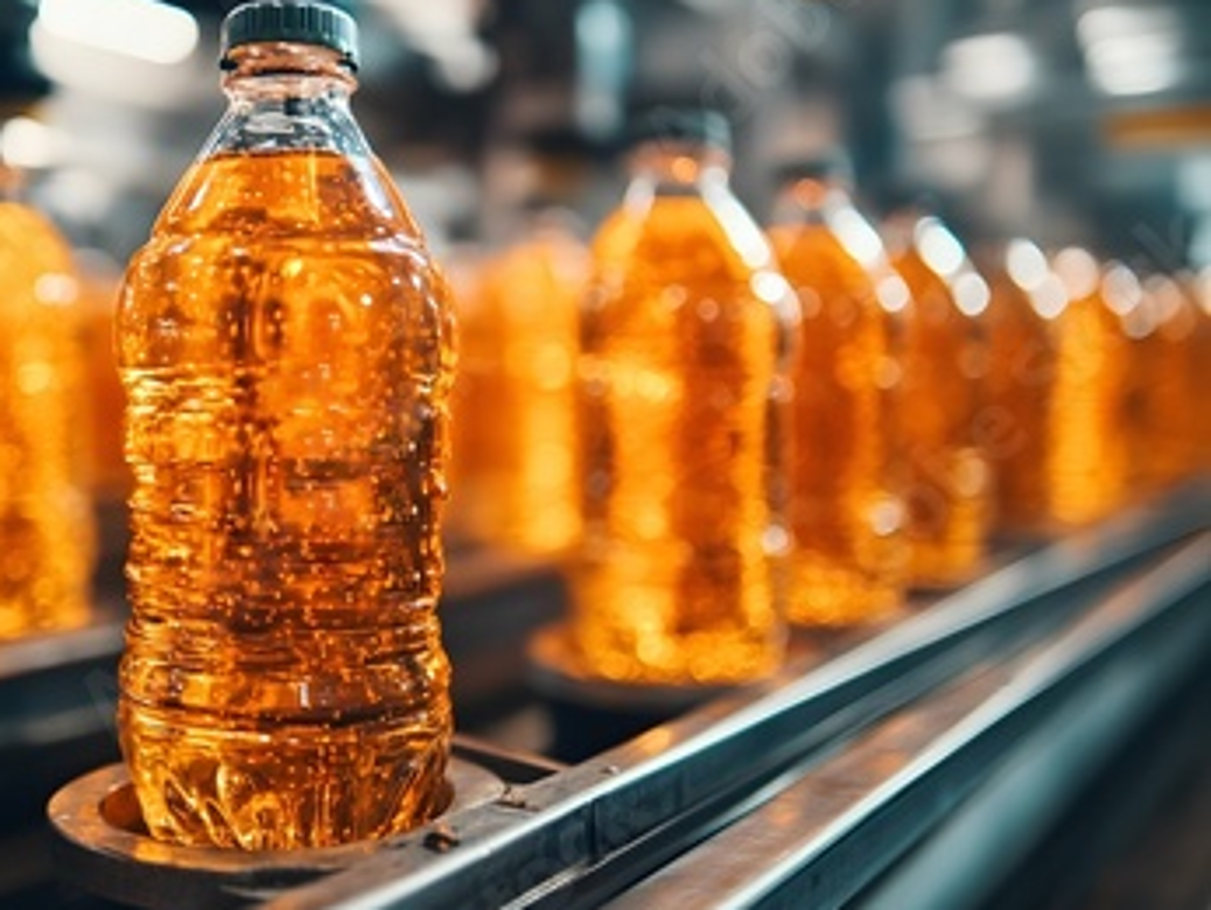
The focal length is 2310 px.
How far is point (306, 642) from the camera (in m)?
0.568
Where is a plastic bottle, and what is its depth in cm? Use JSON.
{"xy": [285, 470], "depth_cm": 57.0}
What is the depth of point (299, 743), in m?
0.556
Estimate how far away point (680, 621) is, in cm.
78.7
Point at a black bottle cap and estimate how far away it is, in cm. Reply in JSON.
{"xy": [292, 26], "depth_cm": 54.3}
